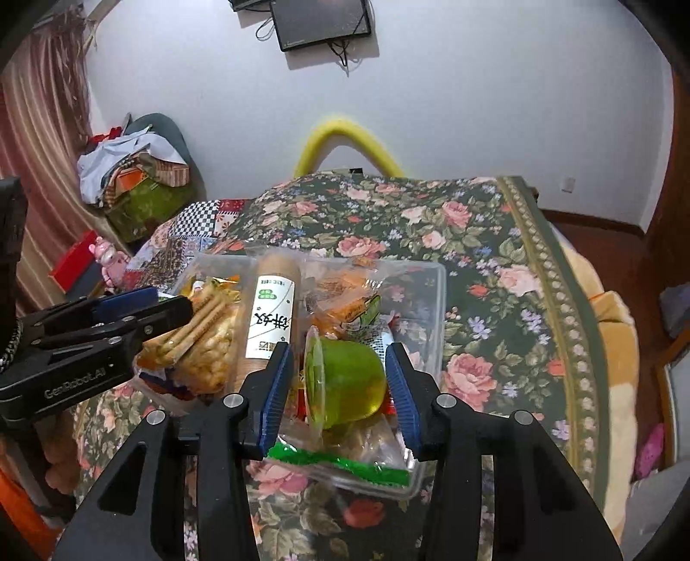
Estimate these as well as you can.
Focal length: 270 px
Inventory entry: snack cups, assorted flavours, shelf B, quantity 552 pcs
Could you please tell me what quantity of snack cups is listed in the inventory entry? 552 pcs
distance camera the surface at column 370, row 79 Around 0.906 m.
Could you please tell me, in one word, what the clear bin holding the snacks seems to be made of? Plastic
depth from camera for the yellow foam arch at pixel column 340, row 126 Depth: 1.093 m.
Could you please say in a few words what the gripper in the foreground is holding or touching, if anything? A green jelly-like cup
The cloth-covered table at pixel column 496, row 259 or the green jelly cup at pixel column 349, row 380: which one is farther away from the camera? That's the cloth-covered table.
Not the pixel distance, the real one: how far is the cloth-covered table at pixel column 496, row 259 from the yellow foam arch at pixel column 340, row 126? My estimate is 1.090 m.
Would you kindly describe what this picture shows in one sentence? A black gripper with blue fingertips reaches over a clear bin of packaged snacks on a surface covered with a floral cloth, in a room with pale walls and a pile of fabric items in the corner.
